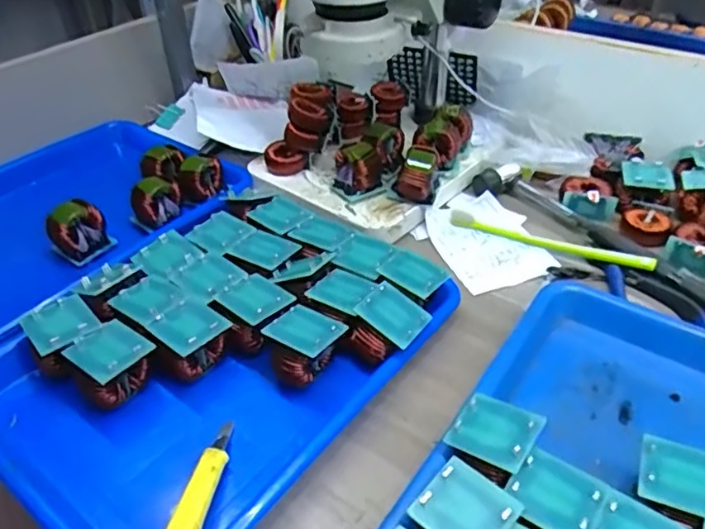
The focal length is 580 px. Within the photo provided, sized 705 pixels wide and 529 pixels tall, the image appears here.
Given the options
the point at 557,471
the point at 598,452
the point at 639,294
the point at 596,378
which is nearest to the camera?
the point at 557,471

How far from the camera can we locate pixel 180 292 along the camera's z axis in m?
0.459

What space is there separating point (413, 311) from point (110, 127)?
51.2 centimetres

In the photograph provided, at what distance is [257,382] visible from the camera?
1.471ft

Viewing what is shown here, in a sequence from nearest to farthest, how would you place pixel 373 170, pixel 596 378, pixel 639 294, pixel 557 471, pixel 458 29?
pixel 557 471, pixel 596 378, pixel 639 294, pixel 373 170, pixel 458 29

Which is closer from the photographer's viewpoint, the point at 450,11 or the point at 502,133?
the point at 450,11

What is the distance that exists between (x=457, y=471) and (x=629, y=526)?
91 millimetres

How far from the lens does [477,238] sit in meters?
0.591

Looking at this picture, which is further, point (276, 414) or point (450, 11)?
point (450, 11)

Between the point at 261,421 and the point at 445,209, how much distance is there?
0.313 m

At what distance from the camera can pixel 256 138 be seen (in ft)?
2.174

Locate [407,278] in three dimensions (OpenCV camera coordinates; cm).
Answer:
(4.4, 1.2, 46.9)

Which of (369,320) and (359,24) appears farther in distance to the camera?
(359,24)

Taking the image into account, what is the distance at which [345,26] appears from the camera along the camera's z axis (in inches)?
20.66

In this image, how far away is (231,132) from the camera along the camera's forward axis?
655mm

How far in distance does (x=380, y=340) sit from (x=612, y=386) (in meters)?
0.177

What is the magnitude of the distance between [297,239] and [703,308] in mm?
347

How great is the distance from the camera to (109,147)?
0.744 m

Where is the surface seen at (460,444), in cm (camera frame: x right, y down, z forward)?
(6.5, 10.8, 35.4)

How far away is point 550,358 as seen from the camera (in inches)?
18.19

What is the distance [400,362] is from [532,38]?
46.0 centimetres

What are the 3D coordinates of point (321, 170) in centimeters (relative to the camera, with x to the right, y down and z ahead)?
(-3.5, -10.5, 65.2)

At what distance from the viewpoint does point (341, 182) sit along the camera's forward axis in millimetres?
599
